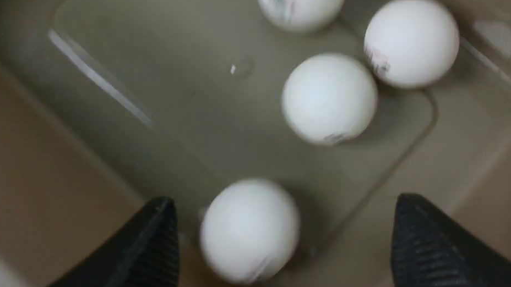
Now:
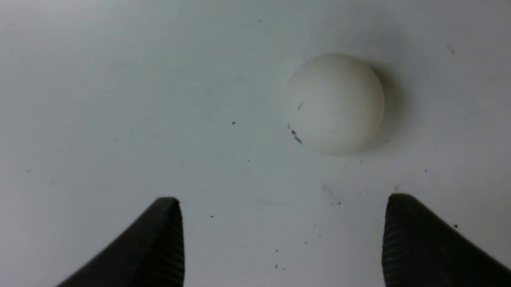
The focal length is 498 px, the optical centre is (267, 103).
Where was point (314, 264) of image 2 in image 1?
out of view
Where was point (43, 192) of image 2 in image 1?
out of view
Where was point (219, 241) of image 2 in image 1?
out of view
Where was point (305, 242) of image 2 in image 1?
out of view
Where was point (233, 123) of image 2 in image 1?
out of view
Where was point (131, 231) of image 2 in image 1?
on the gripper
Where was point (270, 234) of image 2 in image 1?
out of view
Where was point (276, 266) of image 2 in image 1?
out of view
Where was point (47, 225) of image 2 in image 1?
out of view
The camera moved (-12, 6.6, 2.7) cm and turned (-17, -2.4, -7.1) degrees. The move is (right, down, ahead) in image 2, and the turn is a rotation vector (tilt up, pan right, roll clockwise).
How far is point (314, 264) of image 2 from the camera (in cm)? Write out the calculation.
In image 1: out of view, so can't triangulate
Estimated depth ≈ 23.5 cm
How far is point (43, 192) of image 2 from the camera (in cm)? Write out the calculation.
In image 1: out of view, so can't triangulate
Estimated depth ≈ 23.7 cm
